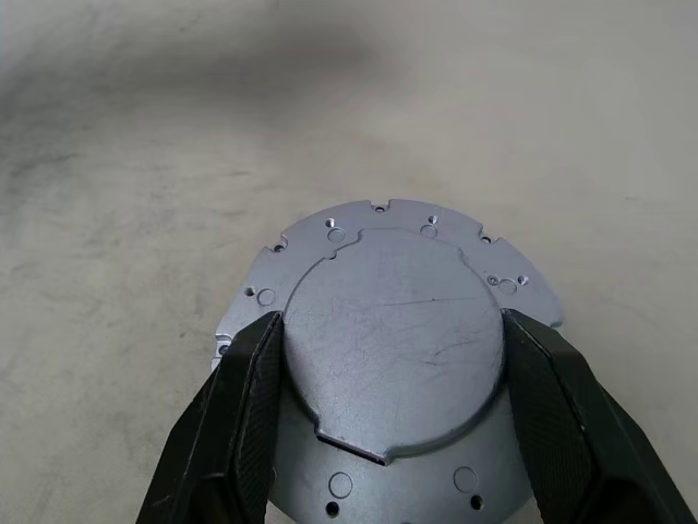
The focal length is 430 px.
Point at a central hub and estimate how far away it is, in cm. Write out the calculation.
Pixel: (396, 357)
Edges: (349, 244), (441, 442)
Size in the image = √((441 − 349)² + (442 − 244)²) = 218 px
Actual size ≈ 5.2 cm
Depth = focal length × actual size ÷ size in the image = 430 × 5.2 ÷ 218 = 10.3 cm
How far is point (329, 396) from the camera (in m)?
0.091
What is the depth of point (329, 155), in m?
0.175
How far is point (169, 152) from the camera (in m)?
0.173
